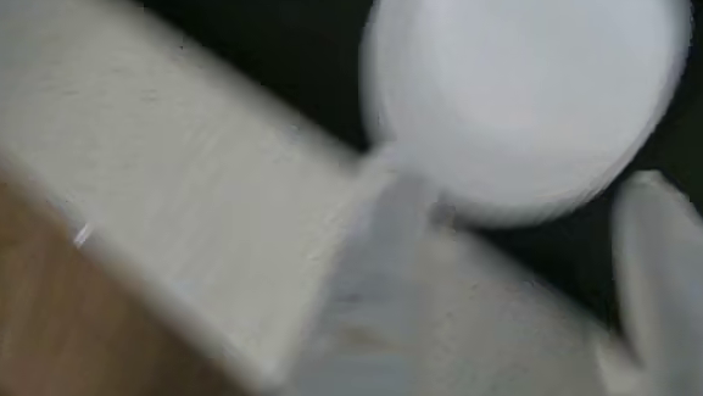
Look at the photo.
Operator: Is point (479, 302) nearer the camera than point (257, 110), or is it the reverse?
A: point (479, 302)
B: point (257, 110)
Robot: A
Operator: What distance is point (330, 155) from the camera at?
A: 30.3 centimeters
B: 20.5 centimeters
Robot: A
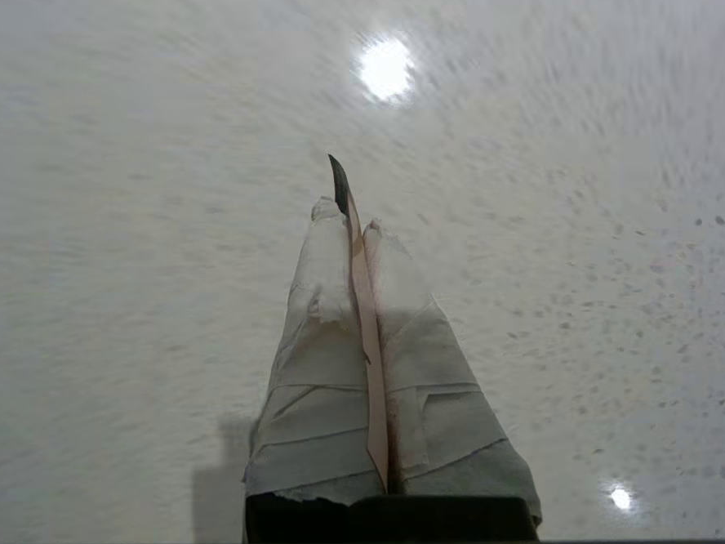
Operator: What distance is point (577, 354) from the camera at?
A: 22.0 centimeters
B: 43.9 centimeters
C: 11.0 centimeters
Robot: A
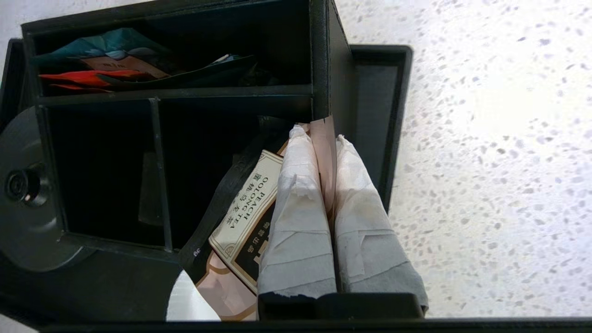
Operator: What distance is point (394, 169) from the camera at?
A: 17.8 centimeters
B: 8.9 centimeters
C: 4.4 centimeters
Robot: A
